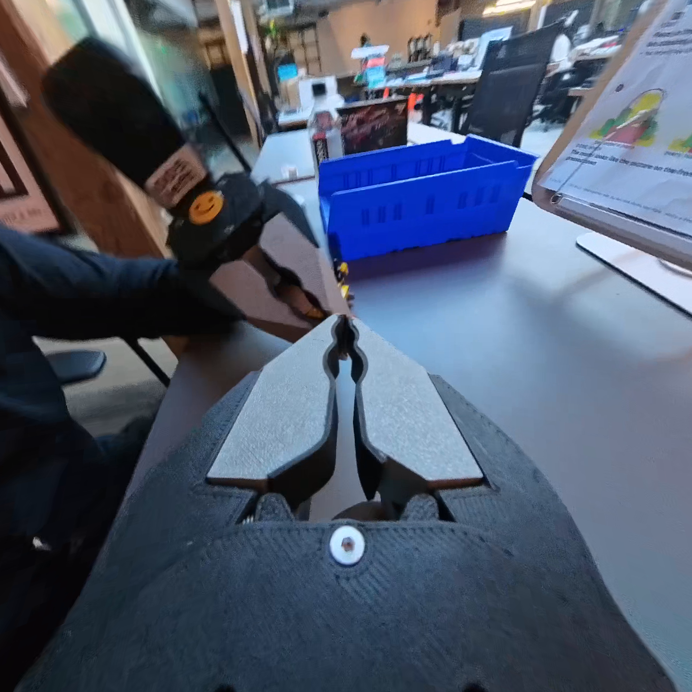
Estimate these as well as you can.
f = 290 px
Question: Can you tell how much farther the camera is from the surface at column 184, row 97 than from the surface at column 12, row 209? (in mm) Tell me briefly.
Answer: The surface at column 184, row 97 sits 4342 millimetres further back.

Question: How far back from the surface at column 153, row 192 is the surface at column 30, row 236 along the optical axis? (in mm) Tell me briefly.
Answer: Estimated 137 millimetres.

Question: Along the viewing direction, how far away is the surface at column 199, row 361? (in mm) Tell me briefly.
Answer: The surface at column 199, row 361 sits about 328 millimetres away.

